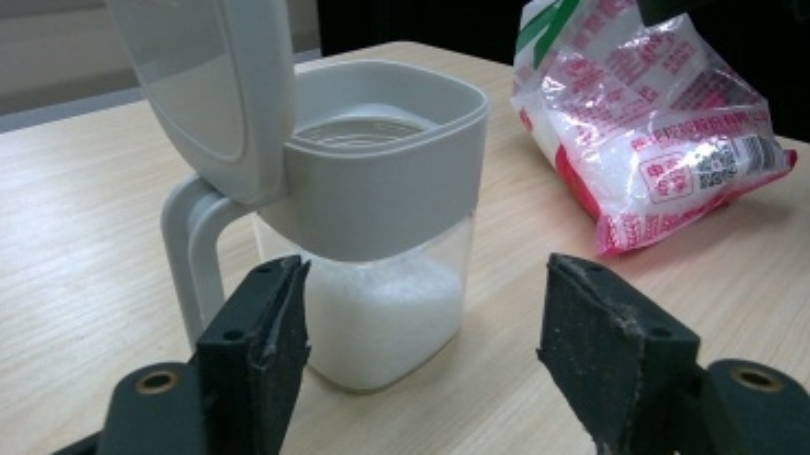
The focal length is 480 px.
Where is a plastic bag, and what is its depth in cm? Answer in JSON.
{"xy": [646, 117], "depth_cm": 28.9}
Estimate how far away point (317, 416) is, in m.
0.176
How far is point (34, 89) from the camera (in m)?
1.332
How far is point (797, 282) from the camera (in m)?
0.246
